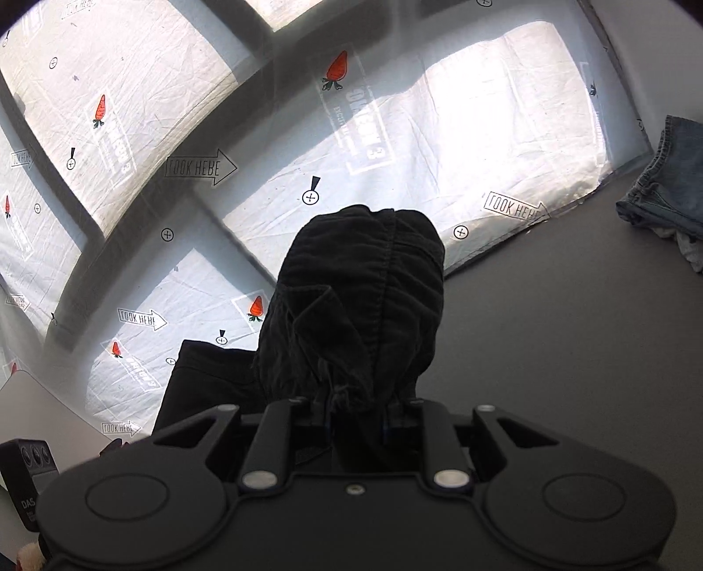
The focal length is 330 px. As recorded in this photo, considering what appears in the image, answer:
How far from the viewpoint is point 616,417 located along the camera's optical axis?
26.0 cm

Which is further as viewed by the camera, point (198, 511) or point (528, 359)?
point (528, 359)

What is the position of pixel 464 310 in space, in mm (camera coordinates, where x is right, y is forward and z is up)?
(179, 541, -12)

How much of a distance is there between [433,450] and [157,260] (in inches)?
27.67

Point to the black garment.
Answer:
(360, 299)

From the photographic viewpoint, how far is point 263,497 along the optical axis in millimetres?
51

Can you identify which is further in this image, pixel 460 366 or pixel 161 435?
pixel 460 366

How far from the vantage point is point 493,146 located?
1.663ft

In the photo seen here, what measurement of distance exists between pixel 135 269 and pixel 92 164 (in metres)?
0.267

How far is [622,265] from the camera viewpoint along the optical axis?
1.230 feet

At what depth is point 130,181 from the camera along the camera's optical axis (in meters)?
0.511

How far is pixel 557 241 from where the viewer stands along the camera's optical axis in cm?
50.2

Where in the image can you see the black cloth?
[207,378]

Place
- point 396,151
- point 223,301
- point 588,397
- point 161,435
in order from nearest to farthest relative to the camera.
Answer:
point 161,435 < point 588,397 < point 396,151 < point 223,301

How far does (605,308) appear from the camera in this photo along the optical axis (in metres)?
0.358

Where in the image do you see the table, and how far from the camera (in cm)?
[549, 352], 38.0 cm

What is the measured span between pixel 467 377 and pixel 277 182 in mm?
440

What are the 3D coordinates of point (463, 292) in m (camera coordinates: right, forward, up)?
(0.190, 0.576, 0.021)

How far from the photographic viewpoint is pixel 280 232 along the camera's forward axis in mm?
582

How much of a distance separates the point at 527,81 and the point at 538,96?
0.117 ft
